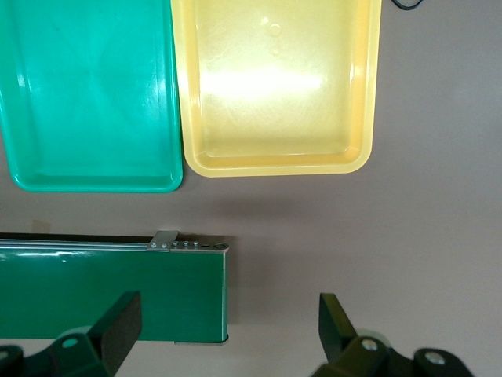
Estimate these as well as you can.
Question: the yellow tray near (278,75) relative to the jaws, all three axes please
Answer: It needs 1.9 inches to the right, 7.5 inches up and 11.3 inches forward.

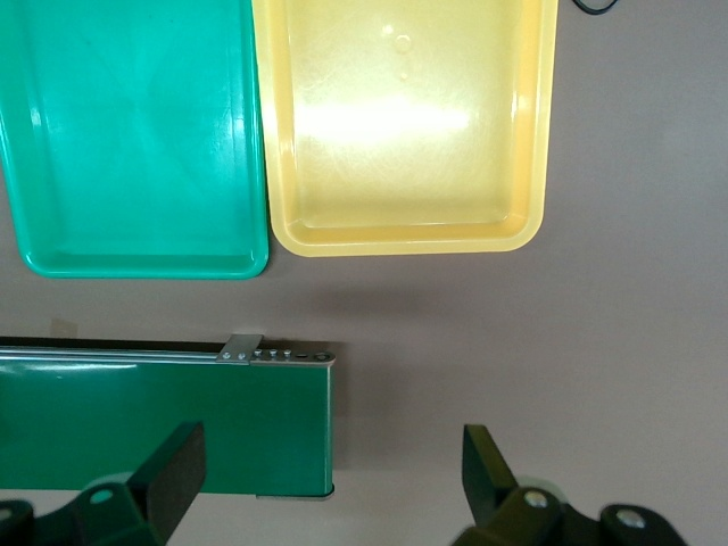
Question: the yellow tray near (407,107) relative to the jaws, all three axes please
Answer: It needs 2.1 inches to the right, 7.5 inches up and 11.3 inches forward.

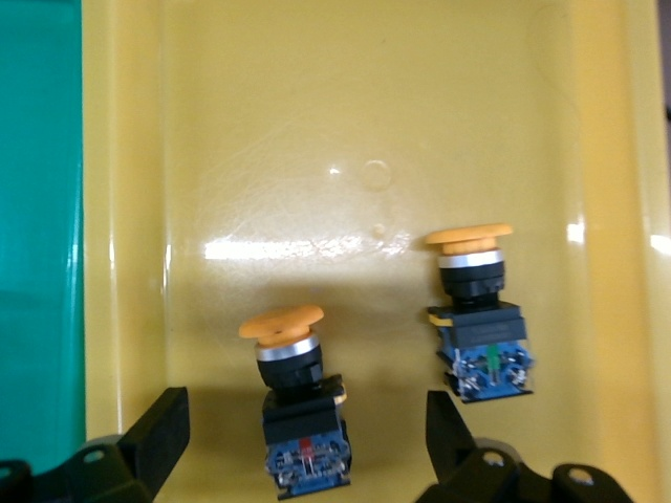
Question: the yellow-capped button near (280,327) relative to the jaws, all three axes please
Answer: It needs 0.6 inches to the left, 1.0 inches up and 0.7 inches forward.

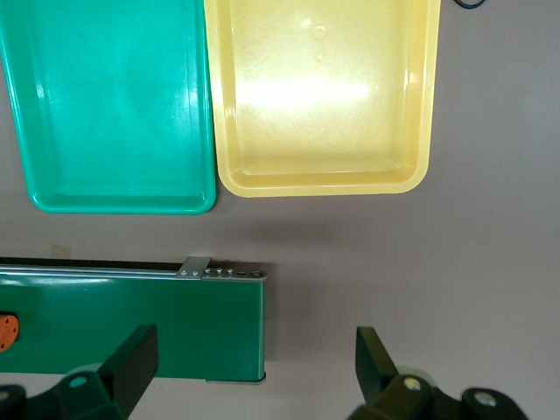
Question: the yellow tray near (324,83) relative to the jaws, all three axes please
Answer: It needs 2.6 inches to the right, 7.5 inches up and 11.2 inches forward.

